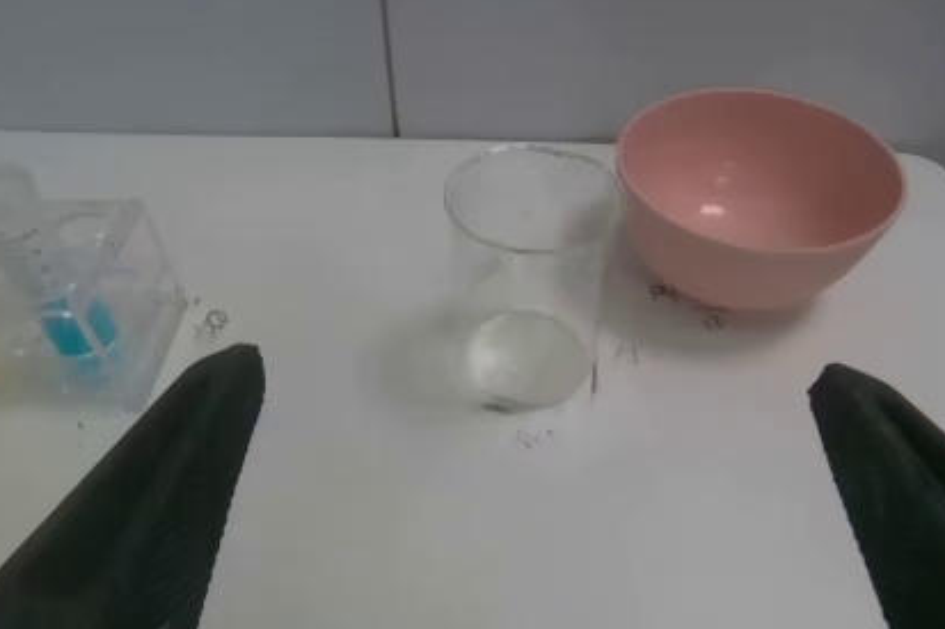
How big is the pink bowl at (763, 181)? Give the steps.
Actual size ≈ 14.2 cm
Edge pixels: (628, 200), (902, 200)
Size in the image = 902 - 628 = 274 px
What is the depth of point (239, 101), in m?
0.52
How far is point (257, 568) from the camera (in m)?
0.33
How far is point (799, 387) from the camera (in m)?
0.39
